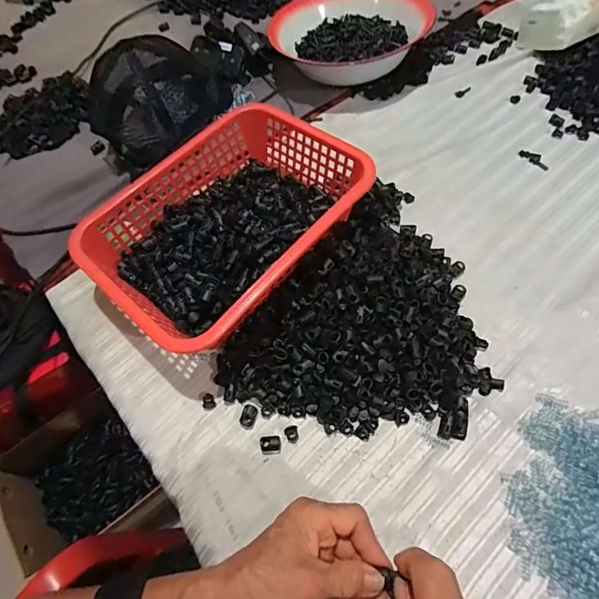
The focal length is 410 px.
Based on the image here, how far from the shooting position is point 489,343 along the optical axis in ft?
1.405

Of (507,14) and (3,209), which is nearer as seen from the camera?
(3,209)

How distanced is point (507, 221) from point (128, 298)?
45.1 centimetres

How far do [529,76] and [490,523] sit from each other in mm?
637

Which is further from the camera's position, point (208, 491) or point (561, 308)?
point (561, 308)

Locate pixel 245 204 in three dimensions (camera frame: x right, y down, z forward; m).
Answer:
(-0.066, -0.116, 0.499)

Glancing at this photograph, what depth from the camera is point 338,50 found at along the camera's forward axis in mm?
670

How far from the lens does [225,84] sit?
656 millimetres

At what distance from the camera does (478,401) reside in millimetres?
397

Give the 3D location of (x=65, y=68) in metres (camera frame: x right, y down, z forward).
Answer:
(-0.417, -0.412, 0.726)

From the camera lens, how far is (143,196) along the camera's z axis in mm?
475

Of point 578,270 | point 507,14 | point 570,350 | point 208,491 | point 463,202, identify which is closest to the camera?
point 208,491

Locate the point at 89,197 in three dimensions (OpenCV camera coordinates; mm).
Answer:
(-291, -141, 562)

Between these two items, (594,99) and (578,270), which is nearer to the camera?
(578,270)

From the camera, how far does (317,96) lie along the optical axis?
2.154 feet

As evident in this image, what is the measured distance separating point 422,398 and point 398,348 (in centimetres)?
5.4

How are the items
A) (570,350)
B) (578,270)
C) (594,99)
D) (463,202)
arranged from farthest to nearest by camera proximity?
1. (594,99)
2. (463,202)
3. (578,270)
4. (570,350)

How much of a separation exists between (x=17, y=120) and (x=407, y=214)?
23.89 inches

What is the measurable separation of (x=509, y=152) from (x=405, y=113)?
0.530ft

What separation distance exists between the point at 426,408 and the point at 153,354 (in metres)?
0.293

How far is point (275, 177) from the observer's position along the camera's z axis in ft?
1.776

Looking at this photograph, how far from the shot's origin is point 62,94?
0.661 metres

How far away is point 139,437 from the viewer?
0.403 meters
